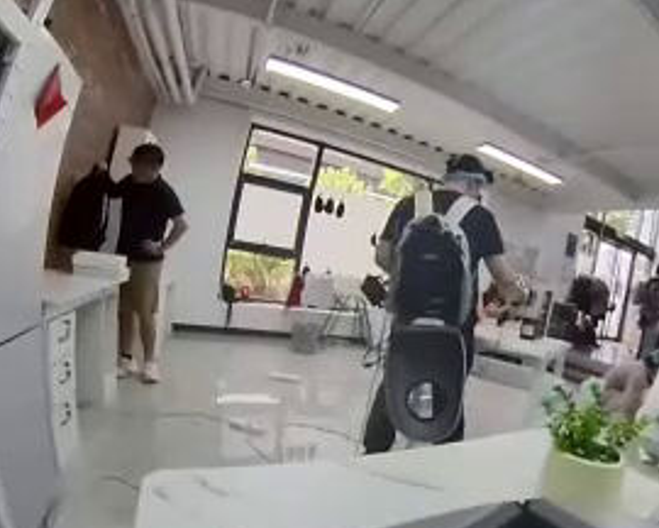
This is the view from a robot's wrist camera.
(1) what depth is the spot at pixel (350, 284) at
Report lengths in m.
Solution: About 5.028 m.
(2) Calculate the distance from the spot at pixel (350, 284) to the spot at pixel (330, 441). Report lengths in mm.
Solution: About 2949 mm.
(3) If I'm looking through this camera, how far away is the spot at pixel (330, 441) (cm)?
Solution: About 220.8 cm.
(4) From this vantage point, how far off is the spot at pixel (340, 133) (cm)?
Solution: About 499.3 cm.
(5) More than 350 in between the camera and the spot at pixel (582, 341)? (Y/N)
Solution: N.
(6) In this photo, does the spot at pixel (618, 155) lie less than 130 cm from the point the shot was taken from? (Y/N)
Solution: N.
